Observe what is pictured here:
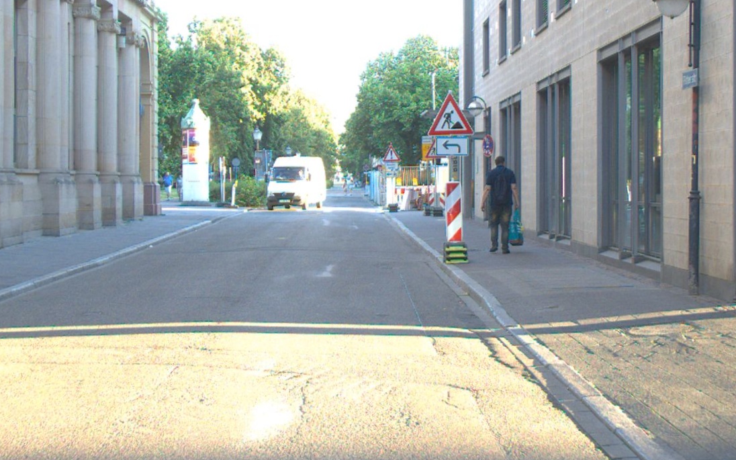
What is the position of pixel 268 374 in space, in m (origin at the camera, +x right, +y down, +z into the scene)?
(-0.80, 1.11, 8.83)

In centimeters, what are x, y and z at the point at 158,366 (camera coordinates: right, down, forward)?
(-174, 108, 907)

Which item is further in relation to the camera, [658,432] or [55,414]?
[55,414]

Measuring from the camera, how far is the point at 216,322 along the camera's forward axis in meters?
11.9

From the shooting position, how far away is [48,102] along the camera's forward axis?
2616 centimetres

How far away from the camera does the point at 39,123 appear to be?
85.9 feet

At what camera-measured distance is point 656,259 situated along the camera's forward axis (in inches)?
619

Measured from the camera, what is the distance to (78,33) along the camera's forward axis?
29.6m

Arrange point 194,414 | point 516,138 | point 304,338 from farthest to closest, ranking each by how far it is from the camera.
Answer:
point 516,138 → point 304,338 → point 194,414

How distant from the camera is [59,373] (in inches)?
354

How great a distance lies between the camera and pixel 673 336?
1018cm

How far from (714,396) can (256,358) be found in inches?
154

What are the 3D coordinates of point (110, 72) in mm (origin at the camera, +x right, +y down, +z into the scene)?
(-7743, -4519, 32499)

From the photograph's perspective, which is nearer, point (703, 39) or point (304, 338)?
point (304, 338)

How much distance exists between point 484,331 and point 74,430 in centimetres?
576

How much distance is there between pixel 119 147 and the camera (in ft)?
116

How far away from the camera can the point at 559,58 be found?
21909 mm

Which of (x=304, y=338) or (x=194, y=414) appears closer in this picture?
(x=194, y=414)

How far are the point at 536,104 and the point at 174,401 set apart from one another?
59.8 feet

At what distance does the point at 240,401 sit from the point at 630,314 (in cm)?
568

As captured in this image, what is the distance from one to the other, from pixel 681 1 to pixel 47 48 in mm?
17817

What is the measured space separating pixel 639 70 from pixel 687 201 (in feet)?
9.89

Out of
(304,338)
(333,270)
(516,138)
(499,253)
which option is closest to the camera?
(304,338)
